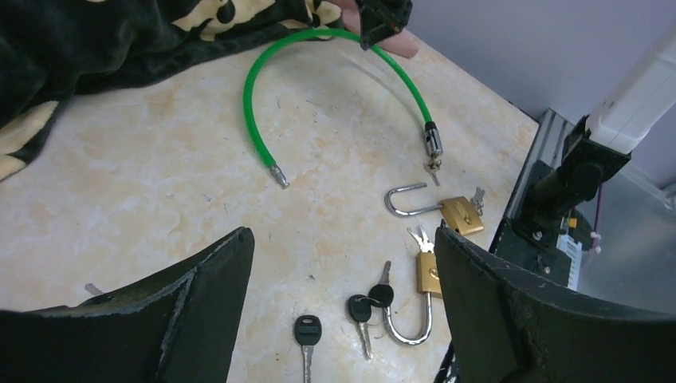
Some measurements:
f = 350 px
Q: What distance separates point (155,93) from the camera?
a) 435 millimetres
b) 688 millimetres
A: a
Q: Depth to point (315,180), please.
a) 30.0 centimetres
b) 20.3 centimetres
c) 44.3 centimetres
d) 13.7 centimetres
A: c
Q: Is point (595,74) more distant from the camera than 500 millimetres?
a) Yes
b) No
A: a
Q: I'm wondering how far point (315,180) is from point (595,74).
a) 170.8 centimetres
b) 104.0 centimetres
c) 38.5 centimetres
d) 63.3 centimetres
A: d
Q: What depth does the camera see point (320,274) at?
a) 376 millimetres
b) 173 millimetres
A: a
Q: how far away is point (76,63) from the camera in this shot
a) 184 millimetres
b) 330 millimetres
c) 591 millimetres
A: b
